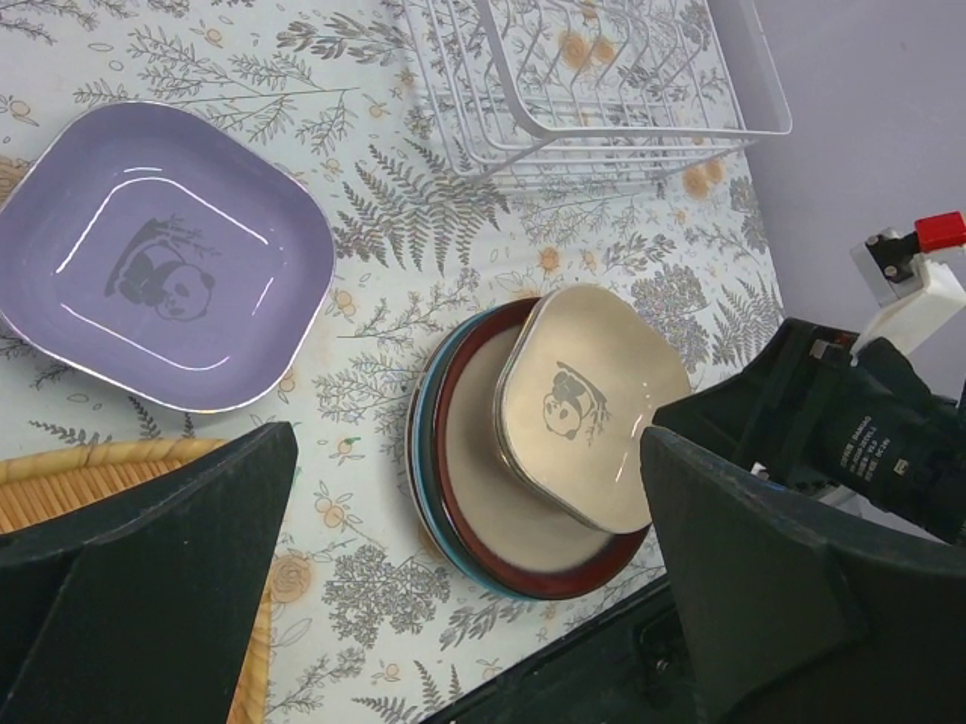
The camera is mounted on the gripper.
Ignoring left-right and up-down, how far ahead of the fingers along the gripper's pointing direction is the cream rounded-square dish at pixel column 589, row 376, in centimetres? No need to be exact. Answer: 18 cm
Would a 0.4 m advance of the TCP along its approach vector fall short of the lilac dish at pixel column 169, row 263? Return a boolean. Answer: false
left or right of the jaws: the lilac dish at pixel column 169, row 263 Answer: left
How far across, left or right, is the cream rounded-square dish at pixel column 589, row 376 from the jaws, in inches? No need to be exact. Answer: right by 3 in
